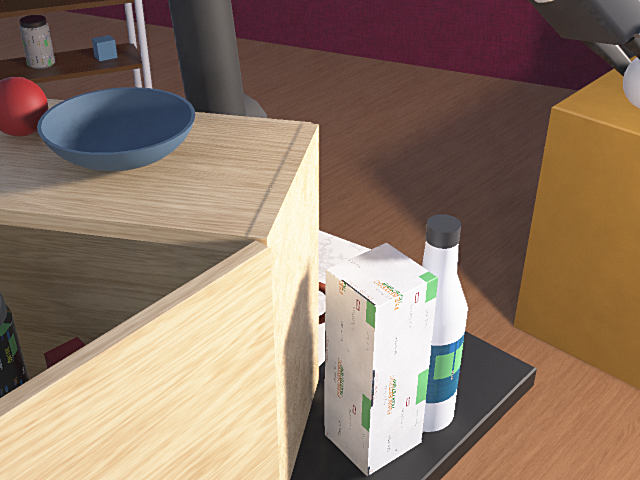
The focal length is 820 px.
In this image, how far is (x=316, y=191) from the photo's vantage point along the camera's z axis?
2.441 feet

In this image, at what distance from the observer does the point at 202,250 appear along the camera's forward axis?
81.9 cm

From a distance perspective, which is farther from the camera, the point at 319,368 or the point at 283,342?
the point at 319,368

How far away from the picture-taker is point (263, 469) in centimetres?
66.5

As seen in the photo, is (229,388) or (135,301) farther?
(135,301)

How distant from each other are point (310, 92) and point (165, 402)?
119.43 inches

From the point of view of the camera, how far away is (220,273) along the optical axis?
0.534m

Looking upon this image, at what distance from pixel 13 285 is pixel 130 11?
1.611 m

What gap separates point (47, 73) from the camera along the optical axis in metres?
2.196

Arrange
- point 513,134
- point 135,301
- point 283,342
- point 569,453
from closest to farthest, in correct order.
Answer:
point 283,342 → point 135,301 → point 569,453 → point 513,134

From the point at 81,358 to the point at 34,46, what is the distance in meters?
1.916

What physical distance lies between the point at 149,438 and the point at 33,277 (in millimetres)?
414

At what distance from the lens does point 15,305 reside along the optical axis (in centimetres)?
91.4

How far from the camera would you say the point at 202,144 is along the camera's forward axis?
685 millimetres

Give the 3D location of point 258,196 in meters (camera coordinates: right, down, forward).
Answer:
(-0.046, -0.033, 0.615)

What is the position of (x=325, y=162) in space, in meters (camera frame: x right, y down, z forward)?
(0.020, -0.280, 2.961)

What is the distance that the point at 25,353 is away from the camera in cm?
90.2
